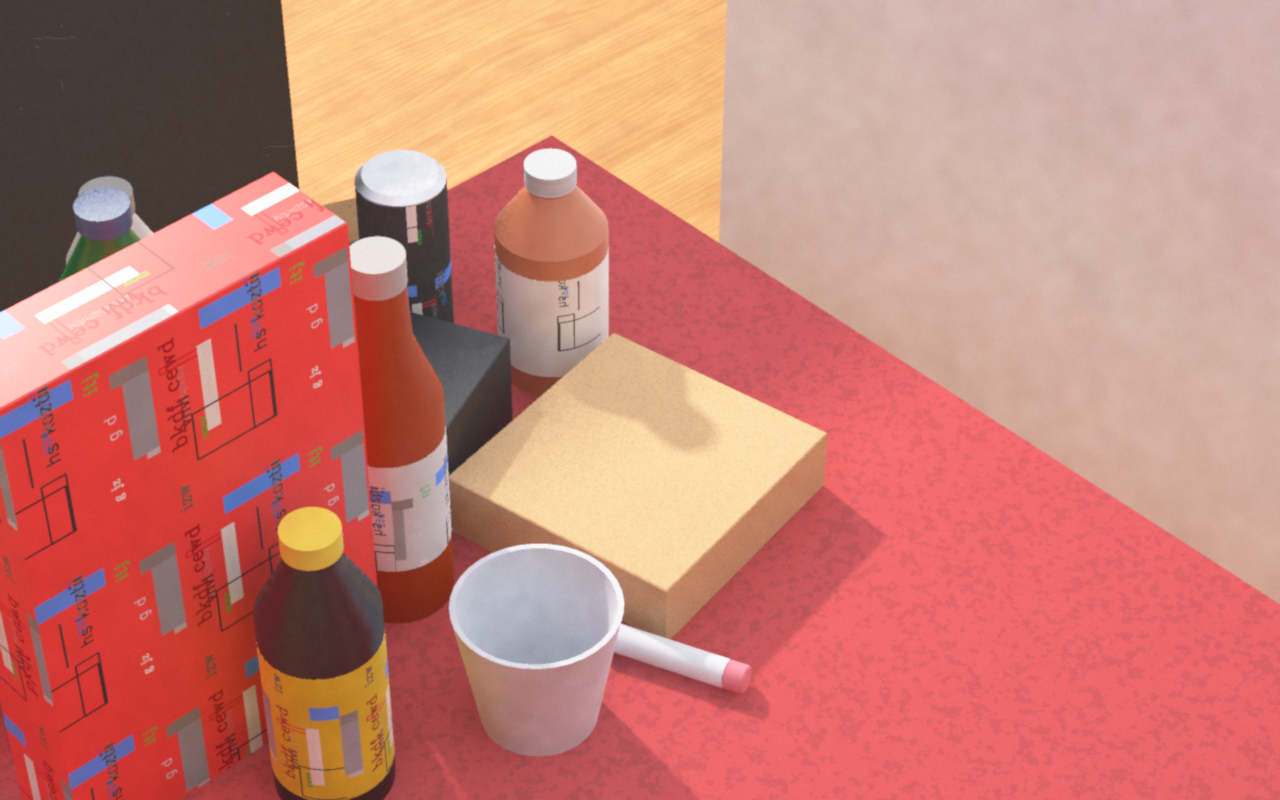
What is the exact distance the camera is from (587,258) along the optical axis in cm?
153.8

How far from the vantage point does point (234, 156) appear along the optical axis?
2060mm

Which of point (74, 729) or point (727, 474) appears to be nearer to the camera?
point (74, 729)

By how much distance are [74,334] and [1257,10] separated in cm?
72.2

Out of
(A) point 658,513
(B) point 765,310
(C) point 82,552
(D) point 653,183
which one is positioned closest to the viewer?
(C) point 82,552

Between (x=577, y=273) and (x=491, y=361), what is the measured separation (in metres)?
0.077

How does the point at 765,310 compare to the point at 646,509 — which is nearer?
the point at 646,509

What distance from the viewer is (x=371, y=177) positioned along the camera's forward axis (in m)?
1.536

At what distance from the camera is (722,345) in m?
1.634

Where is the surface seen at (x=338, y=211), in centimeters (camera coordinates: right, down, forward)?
(-18.4, -11.5, 163.2)

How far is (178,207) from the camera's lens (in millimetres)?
2045

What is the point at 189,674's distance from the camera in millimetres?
1313

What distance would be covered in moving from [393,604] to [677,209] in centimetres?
139.2

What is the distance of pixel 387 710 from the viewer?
1.331m

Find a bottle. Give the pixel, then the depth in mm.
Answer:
(401, 440), 1368 mm

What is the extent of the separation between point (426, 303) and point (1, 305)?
524 mm

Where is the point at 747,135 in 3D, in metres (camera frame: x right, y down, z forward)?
(0.078, -0.192, 1.935)

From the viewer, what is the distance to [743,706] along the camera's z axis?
55.51 inches
